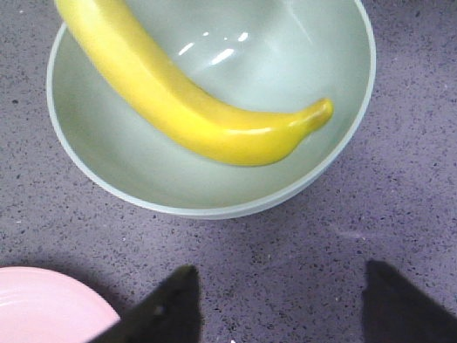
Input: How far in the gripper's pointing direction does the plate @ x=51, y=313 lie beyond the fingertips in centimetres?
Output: 15.3
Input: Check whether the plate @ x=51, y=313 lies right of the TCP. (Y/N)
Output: N.
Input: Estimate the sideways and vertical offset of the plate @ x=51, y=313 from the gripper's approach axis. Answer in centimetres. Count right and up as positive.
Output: [-15.3, -10.9]
